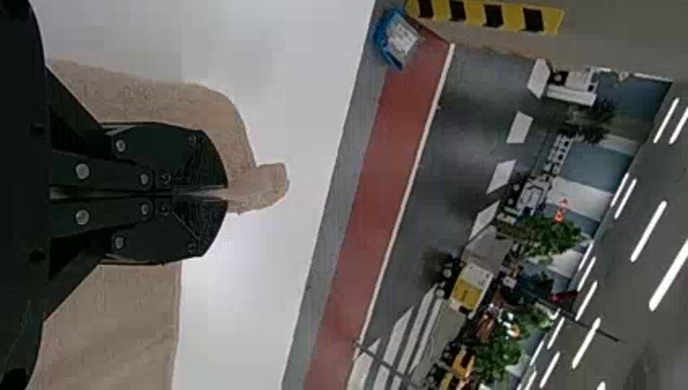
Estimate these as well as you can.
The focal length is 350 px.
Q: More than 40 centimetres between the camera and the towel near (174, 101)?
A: no
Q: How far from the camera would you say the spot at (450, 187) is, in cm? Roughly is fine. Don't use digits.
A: four hundred twenty-nine centimetres
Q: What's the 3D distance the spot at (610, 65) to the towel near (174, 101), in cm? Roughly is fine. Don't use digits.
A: two hundred forty-five centimetres
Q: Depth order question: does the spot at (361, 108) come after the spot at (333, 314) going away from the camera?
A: no
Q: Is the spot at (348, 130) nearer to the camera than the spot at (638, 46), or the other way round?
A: the spot at (638, 46)
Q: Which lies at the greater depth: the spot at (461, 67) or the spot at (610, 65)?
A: the spot at (461, 67)
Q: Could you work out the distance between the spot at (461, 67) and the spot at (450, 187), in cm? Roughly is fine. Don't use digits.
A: one hundred fifty-six centimetres
